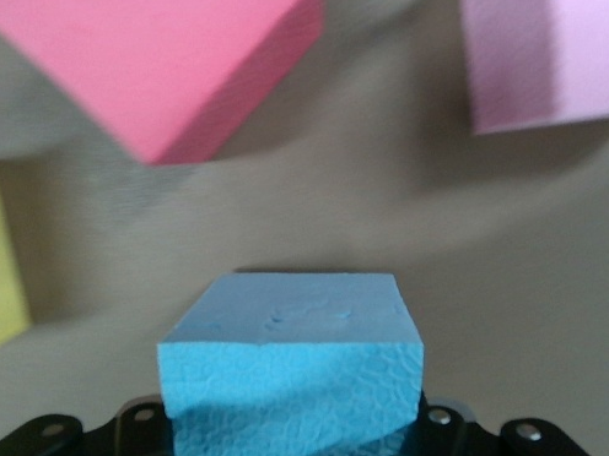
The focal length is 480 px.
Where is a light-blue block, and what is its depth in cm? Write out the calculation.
Position in the image: (286, 369)
Edges: (164, 397), (422, 351)
Apparent span = sqrt((422 - 164)**2 + (397 - 351)**2) = 262 px
Actual span ~ 5.9 cm
Distance = focal length * actual span / apparent span = 480 * 5.9 / 262 = 10.8 cm
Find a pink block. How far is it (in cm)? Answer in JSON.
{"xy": [166, 17], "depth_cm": 10.6}
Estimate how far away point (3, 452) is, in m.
0.10
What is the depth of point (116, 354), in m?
0.17
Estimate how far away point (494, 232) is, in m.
0.17
